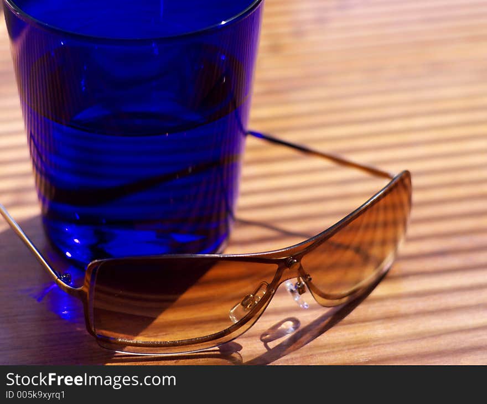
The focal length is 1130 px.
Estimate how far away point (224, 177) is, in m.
0.356
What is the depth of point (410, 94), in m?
0.458
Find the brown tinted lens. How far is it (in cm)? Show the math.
Pixel: (172, 297)
Edge pixels: (91, 310), (270, 282)
Size in pixels = √((270 − 91)² + (310 − 282)²) = 181 px
Actual size ≈ 5.6 cm
Depth = focal length × actual size / size in pixels = 1130 × 5.6 / 181 = 35.0 cm
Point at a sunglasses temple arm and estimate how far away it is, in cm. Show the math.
Pixel: (323, 155)
Edge pixels: (248, 131), (393, 177)
Size in pixels = √((393 − 248)² + (177 − 131)²) = 152 px
Actual size ≈ 5.7 cm
Depth = focal length × actual size / size in pixels = 1130 × 5.7 / 152 = 42.4 cm
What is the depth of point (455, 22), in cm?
50.1
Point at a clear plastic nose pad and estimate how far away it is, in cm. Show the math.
Pixel: (248, 303)
Edge pixels: (230, 319), (268, 283)
Size in pixels = √((268 − 230)² + (319 − 283)²) = 52 px
Actual size ≈ 1.6 cm
Depth = focal length × actual size / size in pixels = 1130 × 1.6 / 52 = 34.8 cm
